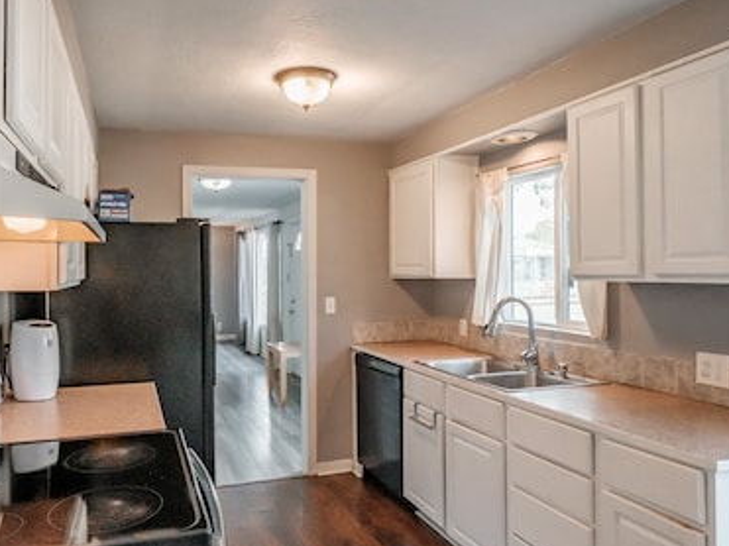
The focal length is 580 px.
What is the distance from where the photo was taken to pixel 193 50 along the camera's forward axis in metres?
2.36

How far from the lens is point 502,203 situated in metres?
3.50

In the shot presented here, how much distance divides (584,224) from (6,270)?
220cm

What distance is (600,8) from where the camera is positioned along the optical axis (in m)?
2.16

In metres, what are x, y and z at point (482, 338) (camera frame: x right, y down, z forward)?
(0.70, 0.40, 3.67)

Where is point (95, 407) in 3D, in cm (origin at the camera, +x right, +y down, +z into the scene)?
(-107, 53, 220)

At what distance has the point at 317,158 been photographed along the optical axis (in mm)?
4019

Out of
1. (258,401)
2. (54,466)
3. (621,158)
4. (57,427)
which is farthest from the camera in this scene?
(258,401)

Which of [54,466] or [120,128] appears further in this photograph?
[120,128]

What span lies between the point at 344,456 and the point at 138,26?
307 cm

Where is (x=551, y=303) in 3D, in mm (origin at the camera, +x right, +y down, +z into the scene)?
(982, 159, 3250)

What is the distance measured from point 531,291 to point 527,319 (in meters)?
0.20

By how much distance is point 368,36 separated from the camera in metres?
2.31

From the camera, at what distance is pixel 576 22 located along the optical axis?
227cm

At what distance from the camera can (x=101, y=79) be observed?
2.63 metres

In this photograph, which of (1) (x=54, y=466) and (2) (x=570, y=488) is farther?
(2) (x=570, y=488)

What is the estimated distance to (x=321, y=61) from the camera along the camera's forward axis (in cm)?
256

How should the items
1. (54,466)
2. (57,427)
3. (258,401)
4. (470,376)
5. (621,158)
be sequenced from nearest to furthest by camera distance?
(54,466)
(57,427)
(621,158)
(470,376)
(258,401)

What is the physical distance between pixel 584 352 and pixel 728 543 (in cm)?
124

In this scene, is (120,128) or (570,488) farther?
(120,128)

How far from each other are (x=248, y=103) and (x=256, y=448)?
2683 millimetres

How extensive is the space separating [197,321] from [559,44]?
202 cm

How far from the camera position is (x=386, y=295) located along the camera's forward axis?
4176mm
